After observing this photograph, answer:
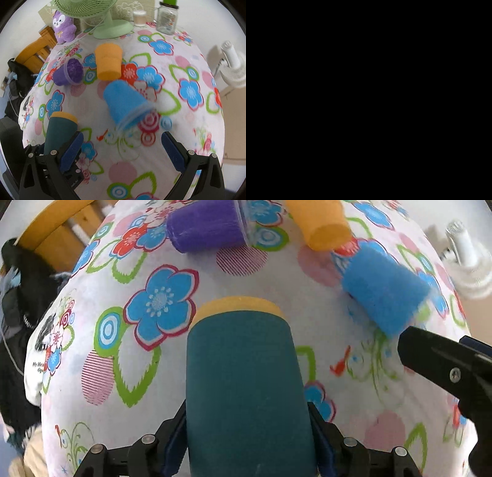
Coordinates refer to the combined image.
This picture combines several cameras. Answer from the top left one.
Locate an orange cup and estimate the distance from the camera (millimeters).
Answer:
[108,63], 179 millimeters

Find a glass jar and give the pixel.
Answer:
(166, 18)

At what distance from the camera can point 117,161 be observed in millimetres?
164

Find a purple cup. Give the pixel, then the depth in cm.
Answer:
(67, 74), 17.7 cm

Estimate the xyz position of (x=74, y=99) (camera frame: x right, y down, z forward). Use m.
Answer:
(-0.123, -0.015, 0.222)

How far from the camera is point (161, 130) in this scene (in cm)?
17.2

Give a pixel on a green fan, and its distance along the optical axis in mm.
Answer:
(113, 28), 286 mm

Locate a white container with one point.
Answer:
[139, 17]

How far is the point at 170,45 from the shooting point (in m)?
0.245

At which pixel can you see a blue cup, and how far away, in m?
(123, 104), 0.132 m

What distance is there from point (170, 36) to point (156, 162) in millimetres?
421

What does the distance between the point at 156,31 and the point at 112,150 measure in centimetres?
43.3

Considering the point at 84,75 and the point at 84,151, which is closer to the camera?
the point at 84,151

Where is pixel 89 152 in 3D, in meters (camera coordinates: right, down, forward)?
(-0.071, 0.102, 0.176)

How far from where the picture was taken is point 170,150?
82 mm

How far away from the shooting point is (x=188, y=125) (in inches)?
6.48

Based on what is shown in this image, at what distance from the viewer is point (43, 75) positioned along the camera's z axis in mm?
291

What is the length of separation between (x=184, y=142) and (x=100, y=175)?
7.51 inches

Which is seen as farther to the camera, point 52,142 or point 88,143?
point 88,143

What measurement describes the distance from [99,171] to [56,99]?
228mm

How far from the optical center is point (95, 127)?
0.192m

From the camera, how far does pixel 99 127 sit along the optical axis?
7.51 inches

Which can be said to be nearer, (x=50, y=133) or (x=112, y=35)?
(x=50, y=133)
